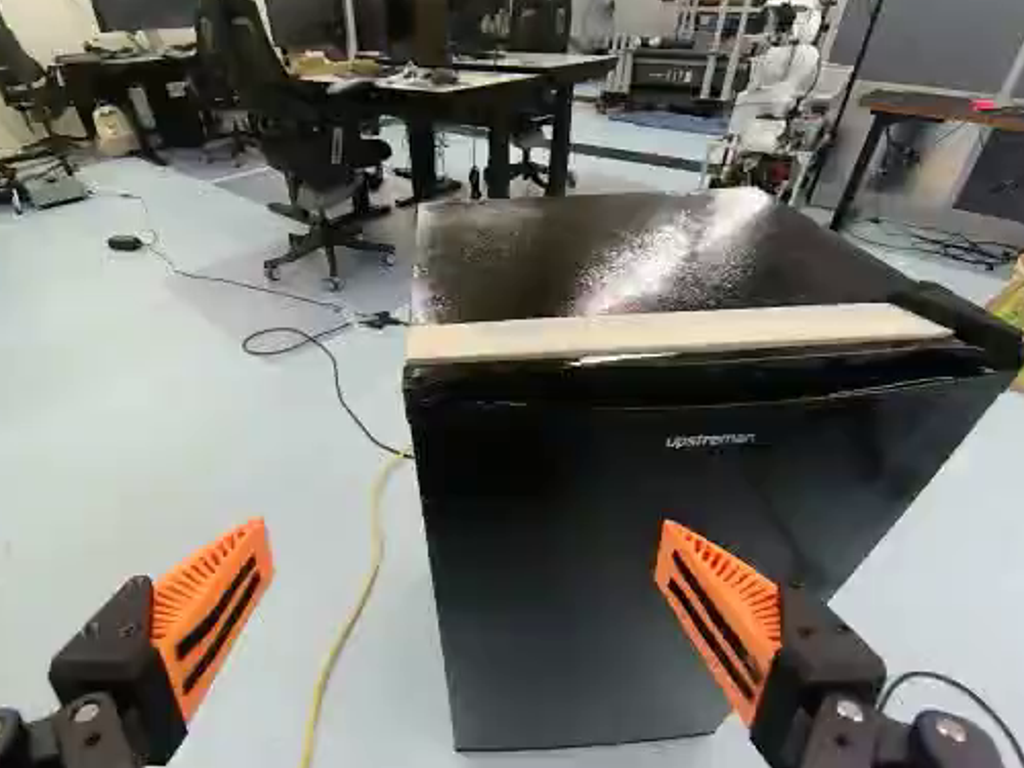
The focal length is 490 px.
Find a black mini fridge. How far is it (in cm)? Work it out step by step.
Pixel: (779, 445)
Edge pixels: (418, 481), (955, 447)
Span in the image = sqrt((955 - 418)**2 + (481 - 447)**2) = 538 px
True span ~ 45.9 cm
Distance = focal length * true span / span in the image = 490 * 45.9 / 538 = 41.8 cm
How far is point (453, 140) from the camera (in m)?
4.103
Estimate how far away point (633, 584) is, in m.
0.522
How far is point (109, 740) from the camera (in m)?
0.098
